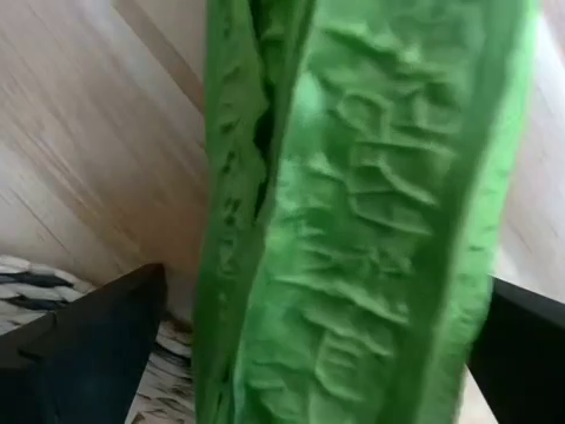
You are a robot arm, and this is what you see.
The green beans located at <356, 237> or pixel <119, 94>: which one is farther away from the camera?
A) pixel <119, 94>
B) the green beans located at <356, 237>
A
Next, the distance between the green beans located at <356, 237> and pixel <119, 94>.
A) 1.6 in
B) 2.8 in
B
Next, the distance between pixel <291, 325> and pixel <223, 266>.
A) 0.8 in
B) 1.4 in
A
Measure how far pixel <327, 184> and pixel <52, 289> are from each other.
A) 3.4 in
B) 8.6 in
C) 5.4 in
A
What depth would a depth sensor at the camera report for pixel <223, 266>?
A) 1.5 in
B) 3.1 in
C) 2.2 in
B
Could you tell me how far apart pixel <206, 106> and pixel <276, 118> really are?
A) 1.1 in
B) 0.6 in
A
